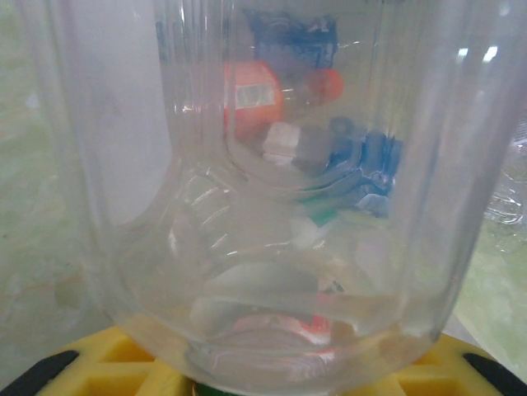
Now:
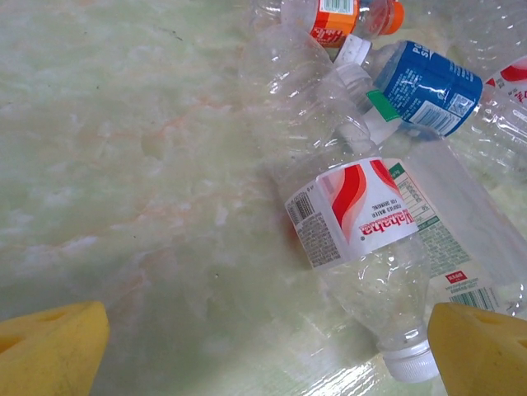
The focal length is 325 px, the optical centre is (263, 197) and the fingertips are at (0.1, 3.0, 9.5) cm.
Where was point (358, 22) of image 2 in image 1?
[288, 102]
